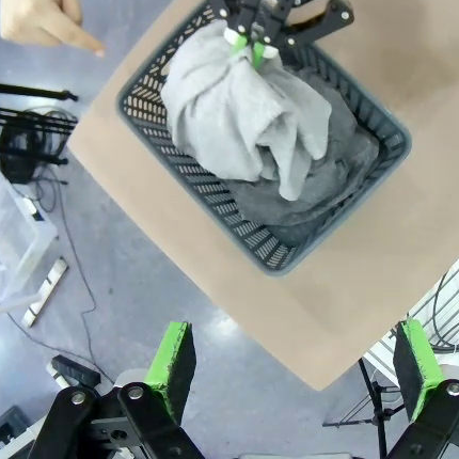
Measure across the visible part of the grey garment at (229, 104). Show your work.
True span: about 16.4 cm
Edge pixels: (168, 65), (314, 159)
Span in pixels = sqrt((314 - 168)^2 + (159 - 65)^2) = 174 px
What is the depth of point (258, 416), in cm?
148.6
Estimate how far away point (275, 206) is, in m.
0.49
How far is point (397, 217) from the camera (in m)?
0.52
